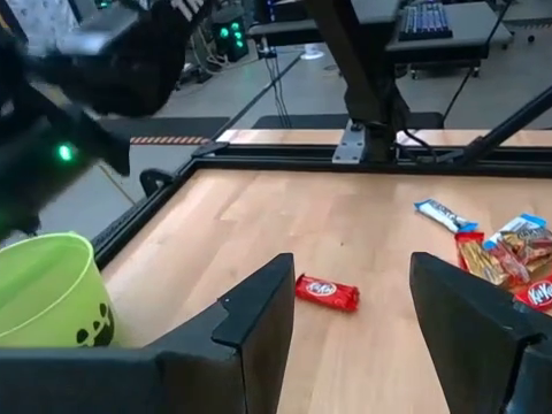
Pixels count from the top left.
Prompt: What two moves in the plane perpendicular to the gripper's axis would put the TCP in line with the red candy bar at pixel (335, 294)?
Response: 0.010 metres right, 0.185 metres down.

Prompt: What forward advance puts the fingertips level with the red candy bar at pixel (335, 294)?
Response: 0.278 metres forward.

